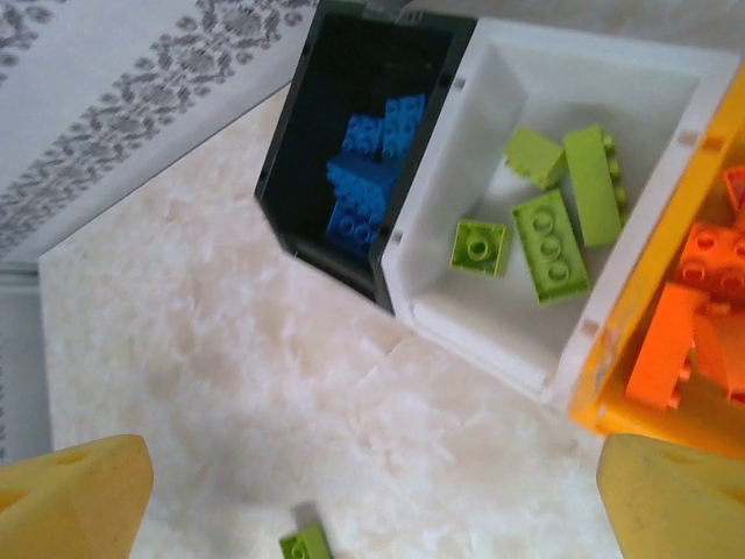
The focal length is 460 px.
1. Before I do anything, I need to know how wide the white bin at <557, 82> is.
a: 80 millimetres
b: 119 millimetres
b
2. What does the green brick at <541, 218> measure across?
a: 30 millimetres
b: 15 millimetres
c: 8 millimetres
a
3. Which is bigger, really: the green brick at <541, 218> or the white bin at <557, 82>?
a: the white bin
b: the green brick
a
